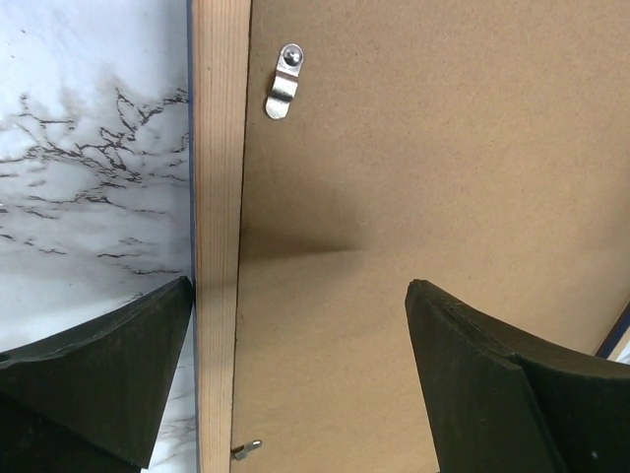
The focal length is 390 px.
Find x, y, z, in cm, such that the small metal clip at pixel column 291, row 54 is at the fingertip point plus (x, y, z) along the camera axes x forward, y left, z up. (-2.5, 0.2, 7.9)
